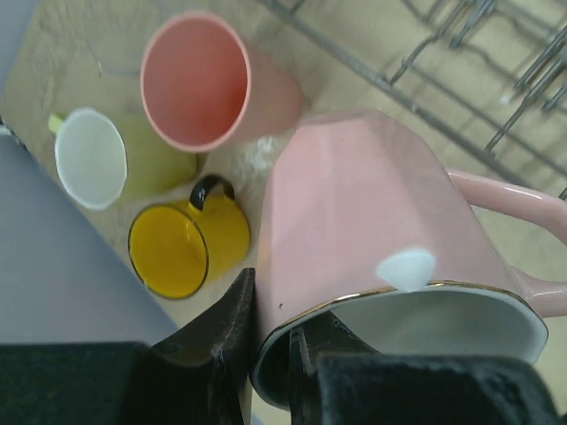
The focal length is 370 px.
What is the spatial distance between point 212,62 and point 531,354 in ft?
0.937

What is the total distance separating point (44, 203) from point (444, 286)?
559mm

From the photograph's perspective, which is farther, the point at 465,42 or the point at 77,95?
the point at 77,95

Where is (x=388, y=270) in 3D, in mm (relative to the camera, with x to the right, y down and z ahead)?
(25, 14, 86)

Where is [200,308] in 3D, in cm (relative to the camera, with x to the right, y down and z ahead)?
(-9.8, 11.3, 44.0)

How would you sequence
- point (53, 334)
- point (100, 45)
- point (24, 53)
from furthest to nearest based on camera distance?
point (24, 53) → point (100, 45) → point (53, 334)

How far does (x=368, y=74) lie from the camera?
322 mm

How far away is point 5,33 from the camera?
1.528 feet

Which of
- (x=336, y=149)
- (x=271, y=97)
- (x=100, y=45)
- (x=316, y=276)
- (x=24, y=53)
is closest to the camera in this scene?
(x=316, y=276)

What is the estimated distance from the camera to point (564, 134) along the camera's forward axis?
0.889 feet

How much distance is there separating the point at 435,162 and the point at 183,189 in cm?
33.6

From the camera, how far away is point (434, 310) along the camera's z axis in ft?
0.431

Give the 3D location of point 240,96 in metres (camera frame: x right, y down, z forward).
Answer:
(-0.041, -0.112, 0.360)

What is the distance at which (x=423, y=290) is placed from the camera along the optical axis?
0.082 m

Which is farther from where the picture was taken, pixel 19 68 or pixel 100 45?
pixel 19 68

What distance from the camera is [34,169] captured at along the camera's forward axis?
54.0cm

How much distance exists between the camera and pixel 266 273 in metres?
0.110

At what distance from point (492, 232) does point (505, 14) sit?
170mm

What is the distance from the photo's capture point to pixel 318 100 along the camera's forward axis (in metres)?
0.343

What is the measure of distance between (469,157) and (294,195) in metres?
0.237

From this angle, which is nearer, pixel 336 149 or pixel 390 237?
pixel 390 237

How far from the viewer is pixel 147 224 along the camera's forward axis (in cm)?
35.4

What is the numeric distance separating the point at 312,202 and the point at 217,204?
0.818 feet
